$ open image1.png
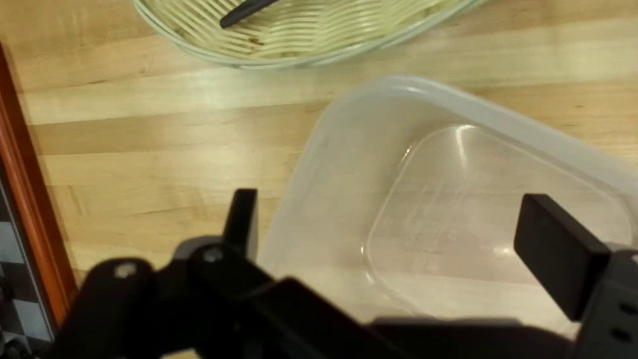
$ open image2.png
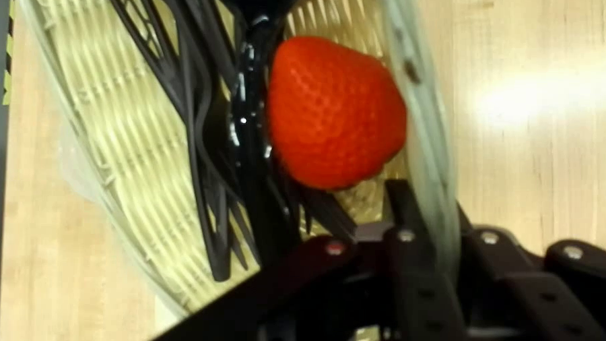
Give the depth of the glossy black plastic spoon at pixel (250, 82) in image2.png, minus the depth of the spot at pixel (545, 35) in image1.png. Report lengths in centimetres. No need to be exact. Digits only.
-5
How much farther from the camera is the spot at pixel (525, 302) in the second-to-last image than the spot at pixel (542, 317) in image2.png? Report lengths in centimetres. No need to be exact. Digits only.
18
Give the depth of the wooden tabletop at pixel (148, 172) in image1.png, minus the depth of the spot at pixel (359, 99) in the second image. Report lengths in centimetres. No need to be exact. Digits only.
19
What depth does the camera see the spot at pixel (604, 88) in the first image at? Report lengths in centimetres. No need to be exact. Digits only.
22
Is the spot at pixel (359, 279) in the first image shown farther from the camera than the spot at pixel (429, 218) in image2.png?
yes
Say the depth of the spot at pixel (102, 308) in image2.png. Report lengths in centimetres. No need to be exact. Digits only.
44
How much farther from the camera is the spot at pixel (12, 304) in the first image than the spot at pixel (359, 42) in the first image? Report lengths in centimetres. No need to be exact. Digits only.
24
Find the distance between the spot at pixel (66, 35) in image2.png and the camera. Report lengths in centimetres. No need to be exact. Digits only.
21
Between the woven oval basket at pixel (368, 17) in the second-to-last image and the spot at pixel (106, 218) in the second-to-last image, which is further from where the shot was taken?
spot at pixel (106, 218) in the second-to-last image
